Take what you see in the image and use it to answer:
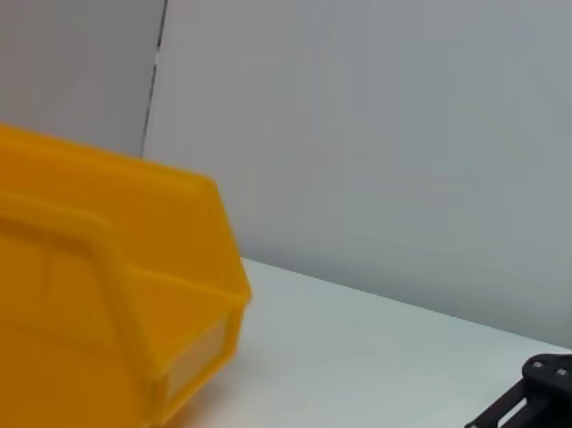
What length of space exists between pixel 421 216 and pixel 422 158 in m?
0.05

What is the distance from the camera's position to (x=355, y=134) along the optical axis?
0.83 m

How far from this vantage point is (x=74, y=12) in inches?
28.14

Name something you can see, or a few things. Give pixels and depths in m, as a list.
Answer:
- yellow bin (39, 293): 0.427 m

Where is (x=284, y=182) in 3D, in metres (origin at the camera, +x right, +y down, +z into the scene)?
(-0.001, -0.027, 0.847)

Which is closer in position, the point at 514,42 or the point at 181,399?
the point at 181,399

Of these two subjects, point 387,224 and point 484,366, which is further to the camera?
point 387,224

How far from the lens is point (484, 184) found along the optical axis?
2.648ft

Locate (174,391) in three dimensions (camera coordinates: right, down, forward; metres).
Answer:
(-0.051, 0.083, 0.456)

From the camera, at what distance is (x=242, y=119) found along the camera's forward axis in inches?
33.39

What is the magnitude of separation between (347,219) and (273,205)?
6.6 cm

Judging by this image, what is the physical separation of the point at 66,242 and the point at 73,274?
0.01m

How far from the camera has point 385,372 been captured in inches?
25.08

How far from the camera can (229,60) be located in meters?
0.84

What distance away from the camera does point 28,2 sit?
65.5 cm

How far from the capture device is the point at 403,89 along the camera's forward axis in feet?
2.66

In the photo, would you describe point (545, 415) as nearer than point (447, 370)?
Yes

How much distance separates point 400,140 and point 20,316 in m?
0.45
